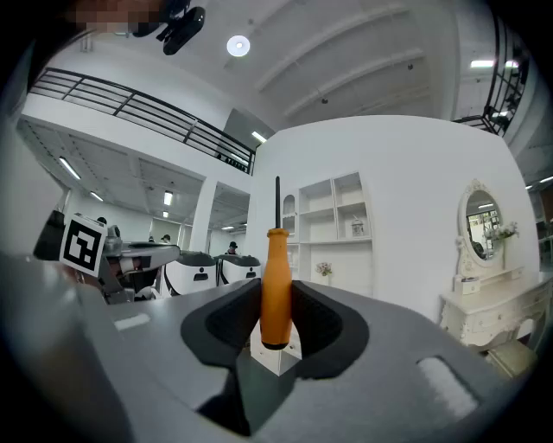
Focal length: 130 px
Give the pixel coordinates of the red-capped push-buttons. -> I can't see the red-capped push-buttons here.
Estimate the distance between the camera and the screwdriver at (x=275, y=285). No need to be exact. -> The screwdriver at (x=275, y=285) sits about 0.1m away.
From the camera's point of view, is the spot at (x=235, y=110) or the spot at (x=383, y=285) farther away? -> the spot at (x=235, y=110)
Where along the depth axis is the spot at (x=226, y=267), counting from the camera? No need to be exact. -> The camera is 1.5m from the spot at (x=226, y=267).
